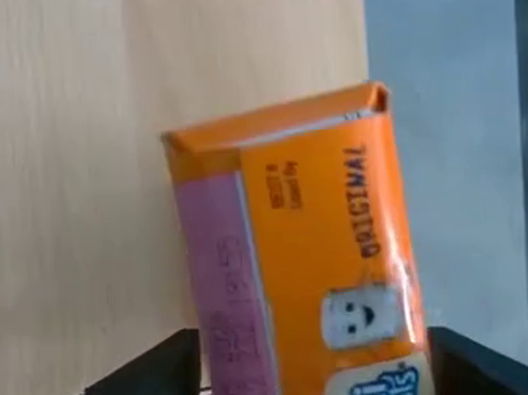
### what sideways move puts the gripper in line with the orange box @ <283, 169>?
My estimate is 0.008 metres to the left.

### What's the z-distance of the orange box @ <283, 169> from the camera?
Maybe 0.086 metres.

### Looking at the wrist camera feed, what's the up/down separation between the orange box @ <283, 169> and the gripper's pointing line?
Go 0.040 metres up.

